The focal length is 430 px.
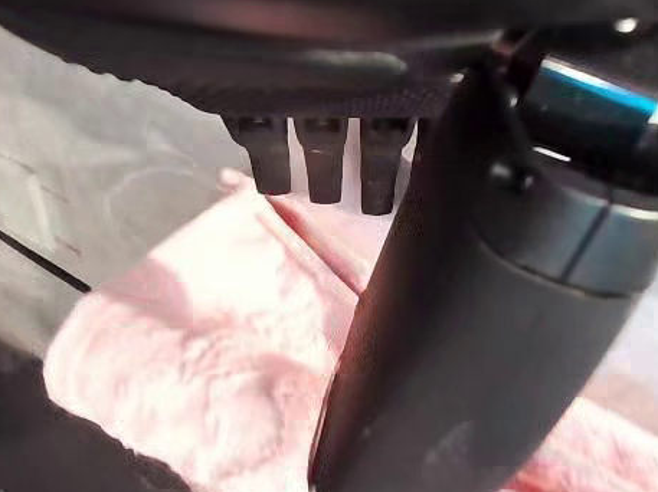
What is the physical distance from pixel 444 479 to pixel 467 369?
31 mm

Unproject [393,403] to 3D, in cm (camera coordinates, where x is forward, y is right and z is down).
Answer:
(7.4, 1.1, 2.7)

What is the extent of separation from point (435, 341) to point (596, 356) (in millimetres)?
24

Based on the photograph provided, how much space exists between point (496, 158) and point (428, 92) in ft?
0.067

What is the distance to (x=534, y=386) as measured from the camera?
0.062 meters

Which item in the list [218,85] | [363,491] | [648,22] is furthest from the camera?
[363,491]

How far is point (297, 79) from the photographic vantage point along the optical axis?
6.0cm

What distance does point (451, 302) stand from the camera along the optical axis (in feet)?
0.198

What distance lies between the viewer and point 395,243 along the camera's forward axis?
7.4 cm

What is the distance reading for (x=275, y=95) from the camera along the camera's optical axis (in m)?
0.069

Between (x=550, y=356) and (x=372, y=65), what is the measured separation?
0.155 ft

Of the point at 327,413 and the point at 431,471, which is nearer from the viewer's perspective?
the point at 431,471

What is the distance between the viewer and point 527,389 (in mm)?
62

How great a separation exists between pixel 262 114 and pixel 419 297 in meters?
0.044

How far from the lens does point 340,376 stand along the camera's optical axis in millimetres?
95

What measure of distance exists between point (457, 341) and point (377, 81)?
1.55 inches

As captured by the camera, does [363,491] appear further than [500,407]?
Yes

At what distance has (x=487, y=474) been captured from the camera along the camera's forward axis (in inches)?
3.07

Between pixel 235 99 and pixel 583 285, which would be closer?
pixel 583 285

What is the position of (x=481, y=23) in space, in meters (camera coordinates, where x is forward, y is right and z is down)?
(0.047, 0.017, -0.025)

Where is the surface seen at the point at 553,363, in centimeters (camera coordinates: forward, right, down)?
(5.9, 3.2, 1.7)

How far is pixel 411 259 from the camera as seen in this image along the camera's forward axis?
0.222ft

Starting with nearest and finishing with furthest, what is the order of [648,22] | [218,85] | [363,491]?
[648,22], [218,85], [363,491]
